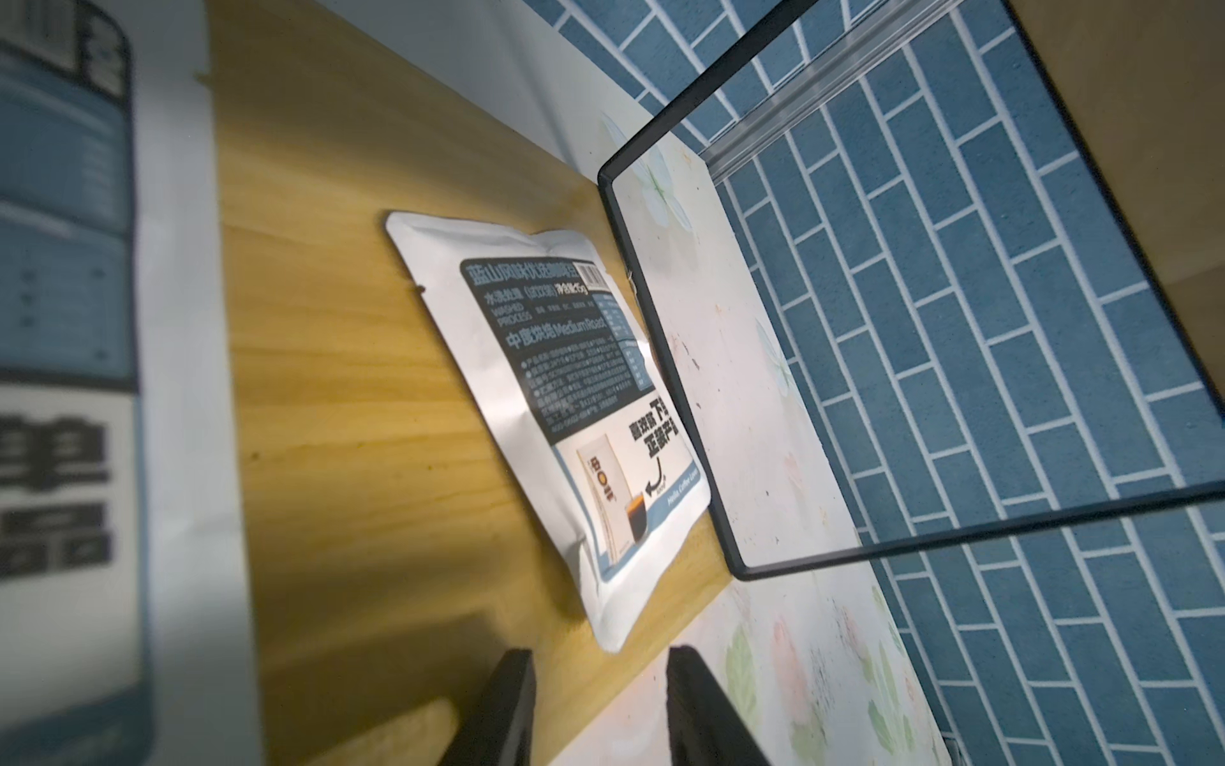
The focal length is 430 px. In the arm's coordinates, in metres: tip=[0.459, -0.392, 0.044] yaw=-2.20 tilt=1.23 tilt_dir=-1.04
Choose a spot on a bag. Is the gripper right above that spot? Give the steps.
Bag: pixel (525, 304)
Going straight down, the gripper lands at: (539, 659)
Gap right in the picture ≈ -0.027 m
Gap up in the picture ≈ 0.082 m
Picture right, in the arm's axes = (cos(yaw), sin(yaw)) = (cos(-2.20), sin(-2.20)) = (-0.589, -0.808)
Picture up, in the arm's axes = (-sin(yaw), cos(yaw)) = (0.808, -0.589)
Move = gap right × picture right + gap up × picture up = -0.027 × (-0.589, -0.808) + 0.082 × (0.808, -0.589) = (0.082, -0.026) m
New position = tip + move = (0.459, -0.392) + (0.082, -0.026) = (0.541, -0.418) m
Length of the move = √(0.082² + (-0.026)²) = 0.086 m
Lined up (within 0.02 m)? 0.086 ≥ 0.02, so no
